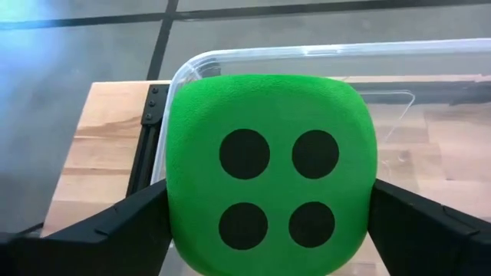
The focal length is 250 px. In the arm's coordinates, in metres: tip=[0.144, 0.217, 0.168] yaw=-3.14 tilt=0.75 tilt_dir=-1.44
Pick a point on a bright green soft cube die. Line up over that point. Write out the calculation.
Bright green soft cube die: pixel (268, 195)
Where the gripper would land: (270, 183)
Offset right in the image ≈ 0.000 m
Offset up in the image ≈ -0.009 m
Image right, in the arm's axes = (cos(yaw), sin(yaw)) = (cos(-3.14), sin(-3.14)) = (-1.000, -0.002)
Image up, in the arm's axes = (-sin(yaw), cos(yaw)) = (0.002, -1.000)
Move = offset right × image right + offset up × image up = 0.000 × (-1.000, -0.002) + (-0.009) × (0.002, -1.000) = (0.000, 0.009) m
Target = tip + move = (0.144, 0.217) + (0.000, 0.009) = (0.144, 0.226) m
Length of the move = √(0.000² + 0.009²) = 0.009 m
Lined up before the move (within 0.02 m)? 0.009 < 0.02, so yes
